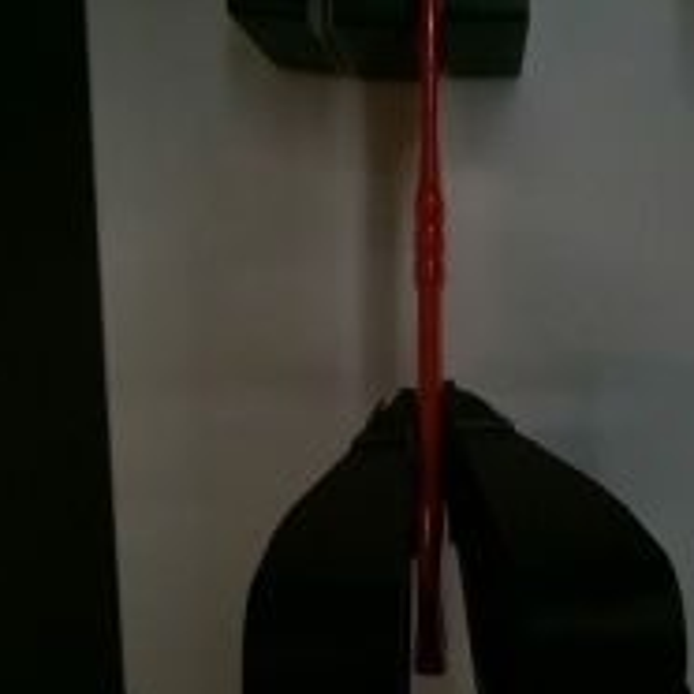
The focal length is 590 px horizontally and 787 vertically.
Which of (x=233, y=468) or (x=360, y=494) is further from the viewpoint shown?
(x=233, y=468)

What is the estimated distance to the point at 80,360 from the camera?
182 millimetres

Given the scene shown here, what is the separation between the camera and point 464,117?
0.15m

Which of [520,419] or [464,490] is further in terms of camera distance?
[520,419]

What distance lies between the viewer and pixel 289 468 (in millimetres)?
171

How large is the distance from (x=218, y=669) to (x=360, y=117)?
13.0cm

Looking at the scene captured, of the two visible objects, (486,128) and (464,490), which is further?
(486,128)

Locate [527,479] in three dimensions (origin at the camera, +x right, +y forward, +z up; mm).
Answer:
(29, 91, -16)

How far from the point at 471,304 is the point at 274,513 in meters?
0.07

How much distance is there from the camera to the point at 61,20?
175mm

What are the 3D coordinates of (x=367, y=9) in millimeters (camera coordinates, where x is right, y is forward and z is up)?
(5, 127, 55)

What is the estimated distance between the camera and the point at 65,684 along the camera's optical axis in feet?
0.63

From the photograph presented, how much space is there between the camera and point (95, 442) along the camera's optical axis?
0.602ft

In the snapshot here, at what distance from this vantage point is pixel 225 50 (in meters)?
0.17

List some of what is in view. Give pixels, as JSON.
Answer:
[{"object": "red knife", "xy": [423, 173]}]

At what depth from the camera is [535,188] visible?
152 mm

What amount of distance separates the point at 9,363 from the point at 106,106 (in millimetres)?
67

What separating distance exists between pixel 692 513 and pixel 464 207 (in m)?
0.09
